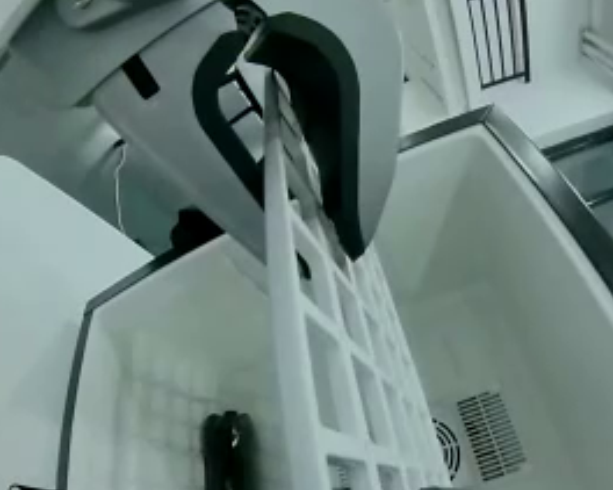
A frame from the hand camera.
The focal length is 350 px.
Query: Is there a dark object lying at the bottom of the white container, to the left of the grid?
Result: Yes, a dark object is lying there.
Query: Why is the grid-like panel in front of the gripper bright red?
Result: The grid-like panel isn't red; it is white.
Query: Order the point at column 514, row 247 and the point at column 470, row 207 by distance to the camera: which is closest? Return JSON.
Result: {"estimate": "point at column 514, row 247"}
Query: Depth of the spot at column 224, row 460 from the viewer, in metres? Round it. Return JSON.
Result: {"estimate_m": 0.35}
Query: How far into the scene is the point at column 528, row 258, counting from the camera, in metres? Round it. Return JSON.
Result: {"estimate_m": 0.22}
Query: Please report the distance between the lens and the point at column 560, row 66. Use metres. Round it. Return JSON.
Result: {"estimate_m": 4.25}
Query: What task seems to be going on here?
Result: The gripper seems to be handling a white grid-like divider or rack at an open white bin, either placing it or removing it.
